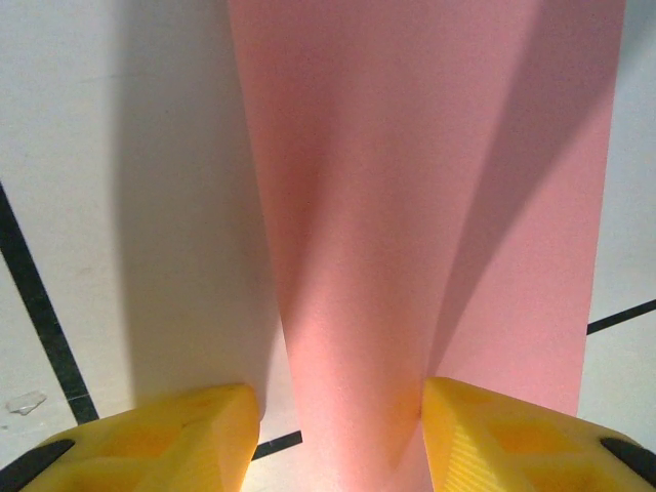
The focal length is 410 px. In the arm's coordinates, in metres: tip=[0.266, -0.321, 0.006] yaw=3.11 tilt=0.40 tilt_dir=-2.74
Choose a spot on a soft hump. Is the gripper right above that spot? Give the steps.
Soft hump: at (359, 256)
Where the gripper would land: (332, 396)
Error right in the image ≈ 0.006 m
Error up in the image ≈ 0.033 m
Image right, in the arm's axes = (cos(yaw), sin(yaw)) = (cos(3.11), sin(3.11)) = (-1.000, 0.032)
Image up, in the arm's axes = (-sin(yaw), cos(yaw)) = (-0.032, -1.000)
Move = error right × image right + error up × image up = 0.006 × (-1.000, 0.032) + 0.033 × (-0.032, -1.000) = (-0.007, -0.033) m
New position = tip + move = (0.266, -0.321) + (-0.007, -0.033) = (0.259, -0.354) m
Distance to move = √((-0.007)² + (-0.033)²) = 0.034 m
Lined up (within 0.02 m)? 0.034 ≥ 0.02, so no
